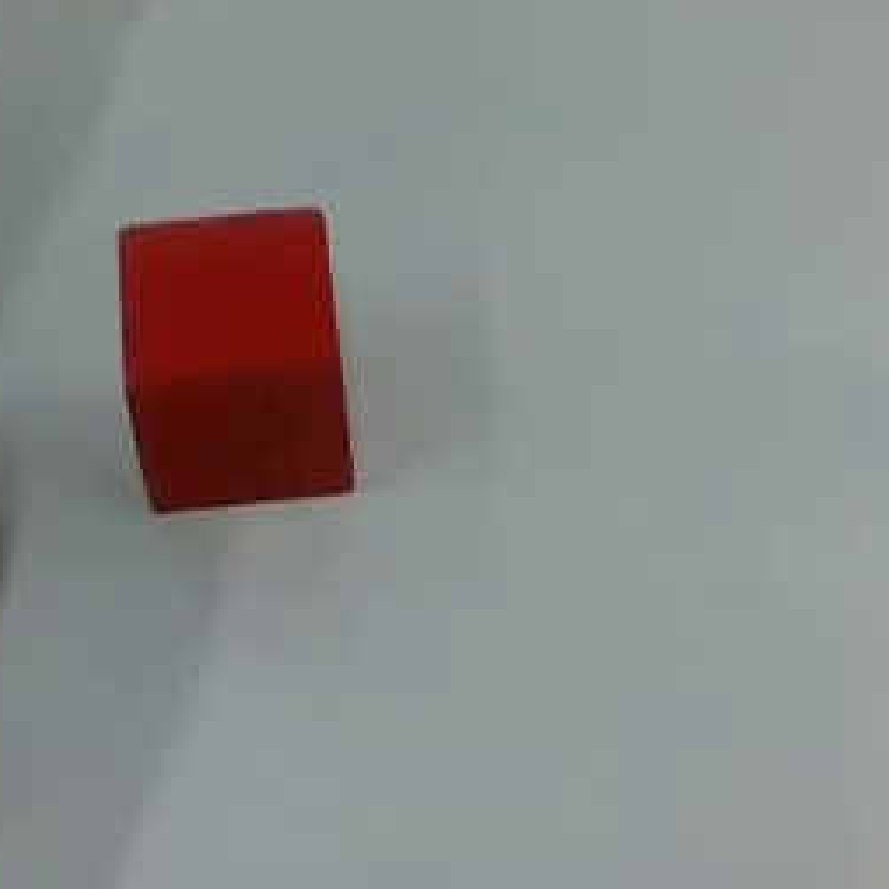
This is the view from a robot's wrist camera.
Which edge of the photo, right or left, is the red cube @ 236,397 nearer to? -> Left.
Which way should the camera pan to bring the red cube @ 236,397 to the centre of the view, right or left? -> Left.
